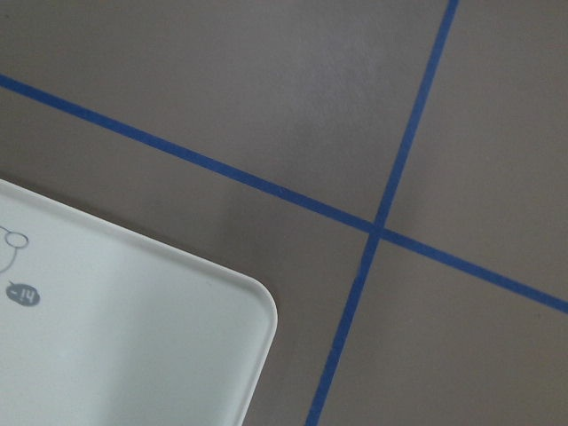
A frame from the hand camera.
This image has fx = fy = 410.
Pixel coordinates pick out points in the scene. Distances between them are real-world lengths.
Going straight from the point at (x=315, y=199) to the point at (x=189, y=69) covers 175mm.
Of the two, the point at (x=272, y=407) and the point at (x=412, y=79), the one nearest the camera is the point at (x=272, y=407).
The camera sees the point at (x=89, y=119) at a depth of 377mm.
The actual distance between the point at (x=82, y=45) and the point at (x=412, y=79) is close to 323mm.
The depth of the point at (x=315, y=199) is 376mm.
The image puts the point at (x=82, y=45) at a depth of 389mm.
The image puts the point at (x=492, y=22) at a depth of 437mm.
